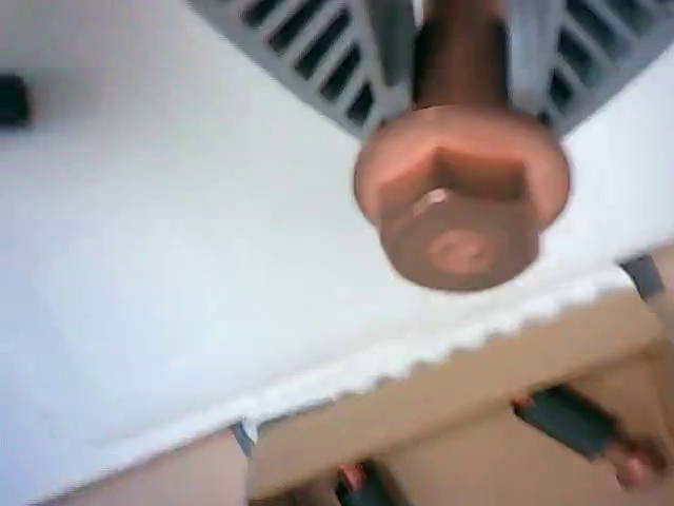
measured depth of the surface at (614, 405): 323 millimetres
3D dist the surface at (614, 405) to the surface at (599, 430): 24 millimetres
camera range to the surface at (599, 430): 311 millimetres
